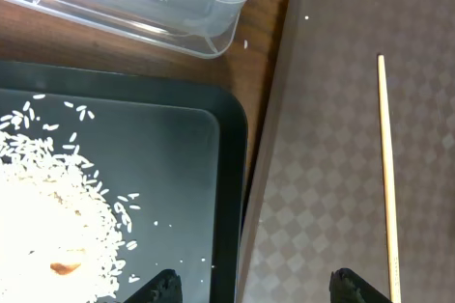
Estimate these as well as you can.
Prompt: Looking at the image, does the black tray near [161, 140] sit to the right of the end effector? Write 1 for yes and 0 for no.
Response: 0

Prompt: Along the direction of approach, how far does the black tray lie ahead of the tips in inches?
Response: ~5.1 in.

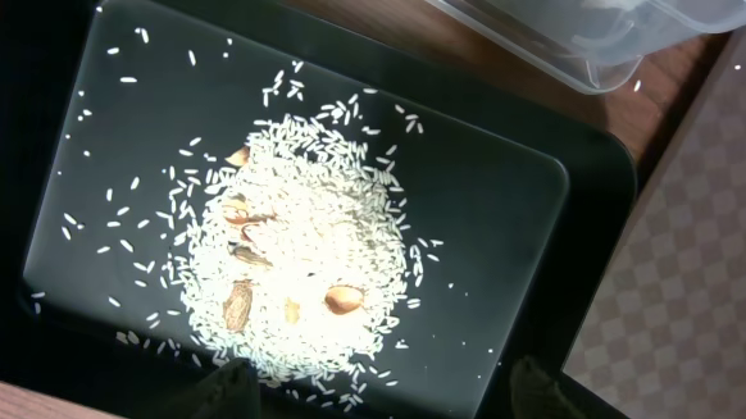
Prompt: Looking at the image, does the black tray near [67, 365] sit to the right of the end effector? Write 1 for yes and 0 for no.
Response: 0

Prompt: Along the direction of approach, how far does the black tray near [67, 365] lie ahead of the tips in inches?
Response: ~3.0 in.

